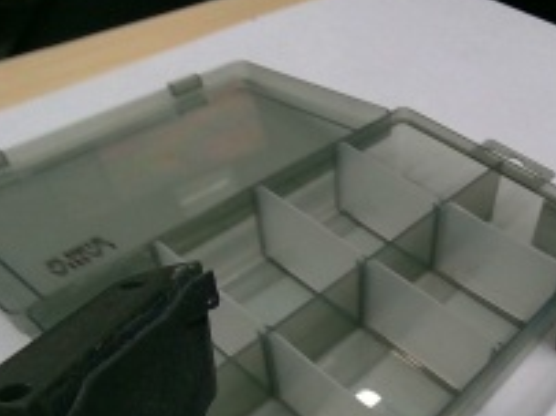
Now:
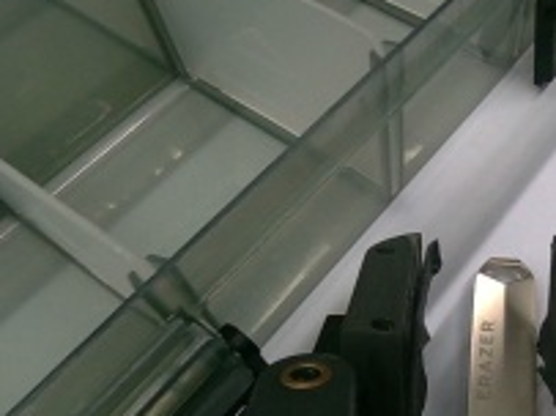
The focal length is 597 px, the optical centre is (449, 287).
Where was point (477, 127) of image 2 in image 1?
[525, 371]
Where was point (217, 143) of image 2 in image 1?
[385, 363]
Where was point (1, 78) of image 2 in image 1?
[302, 332]
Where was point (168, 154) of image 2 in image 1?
[361, 366]
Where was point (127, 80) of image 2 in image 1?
[341, 328]
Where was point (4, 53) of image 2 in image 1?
[308, 321]
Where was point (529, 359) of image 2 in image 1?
out of view
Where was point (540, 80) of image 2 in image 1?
out of view
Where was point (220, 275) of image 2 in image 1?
out of view
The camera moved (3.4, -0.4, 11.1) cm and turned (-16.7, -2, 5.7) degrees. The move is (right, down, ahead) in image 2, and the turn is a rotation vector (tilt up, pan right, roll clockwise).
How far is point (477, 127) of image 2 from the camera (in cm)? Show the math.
In image 1: (525, 371)
Lens distortion: small
Without the rotation = (525, 371) rotated by (16.7, 2, -5.7) degrees = (546, 187)
Shift in x = 546 - 477 = 69 px
Pixels from centre = 546 - 449 = 97 px
Depth = (focal length · move right - pixels from centre · move ahead) / shift = (597 · 3.4 - 97 · 11.1) / 69 = (2029.8 - 1076.7) / 69 = 953.1 / 69 = 13.8 cm
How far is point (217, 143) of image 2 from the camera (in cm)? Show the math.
In image 1: (385, 363)
Lens distortion: small
Without the rotation = (385, 363) rotated by (16.7, 2, -5.7) degrees = (405, 193)
Shift in x = 405 - 217 = 188 px
Pixels from centre = 405 - 449 = -44 px
Depth = (focal length · move right - pixels from centre · move ahead) / shift = (597 · 3.4 - (-44) · 11.1) / 188 = (2029.8 - (-488.4)) / 188 = 2518.2 / 188 = 13.4 cm
